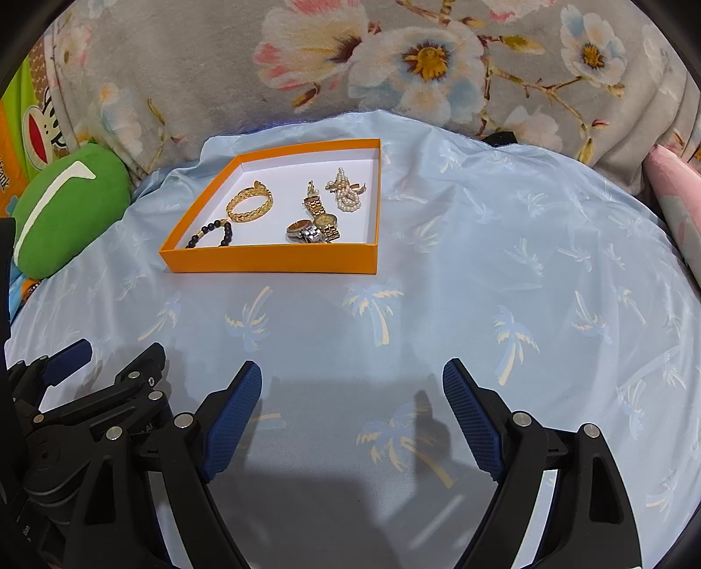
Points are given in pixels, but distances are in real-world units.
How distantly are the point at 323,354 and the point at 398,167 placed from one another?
0.255 meters

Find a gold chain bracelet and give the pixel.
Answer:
(250,204)

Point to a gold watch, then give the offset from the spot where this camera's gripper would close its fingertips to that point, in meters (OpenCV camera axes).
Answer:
(328, 219), offset (-0.023, -0.106, 0.117)

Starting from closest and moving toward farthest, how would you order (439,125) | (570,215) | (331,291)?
1. (331,291)
2. (570,215)
3. (439,125)

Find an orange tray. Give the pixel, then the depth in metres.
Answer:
(267, 261), 0.206 metres

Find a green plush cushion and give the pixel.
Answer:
(66, 215)

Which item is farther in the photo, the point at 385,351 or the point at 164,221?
the point at 164,221

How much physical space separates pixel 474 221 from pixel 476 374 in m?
0.163

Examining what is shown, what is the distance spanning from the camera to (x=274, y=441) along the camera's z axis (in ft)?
0.400

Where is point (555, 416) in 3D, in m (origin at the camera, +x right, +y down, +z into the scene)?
(0.118, 0.071, 0.113)

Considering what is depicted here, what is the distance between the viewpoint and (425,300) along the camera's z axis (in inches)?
7.22

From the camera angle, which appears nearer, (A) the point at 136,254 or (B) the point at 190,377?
(B) the point at 190,377

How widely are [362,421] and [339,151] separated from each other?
1.046 ft

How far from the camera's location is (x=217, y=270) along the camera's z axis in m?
0.220

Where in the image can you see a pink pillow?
[677,201]

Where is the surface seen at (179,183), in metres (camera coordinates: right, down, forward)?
(-0.294, -0.190, 0.368)

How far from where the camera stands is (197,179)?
0.362 meters

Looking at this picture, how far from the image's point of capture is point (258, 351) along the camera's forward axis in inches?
6.43

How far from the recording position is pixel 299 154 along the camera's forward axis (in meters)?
0.329

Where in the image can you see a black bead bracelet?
[210,234]

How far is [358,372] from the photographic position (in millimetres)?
150

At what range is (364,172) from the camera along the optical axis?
305 mm

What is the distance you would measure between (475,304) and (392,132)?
28.1cm
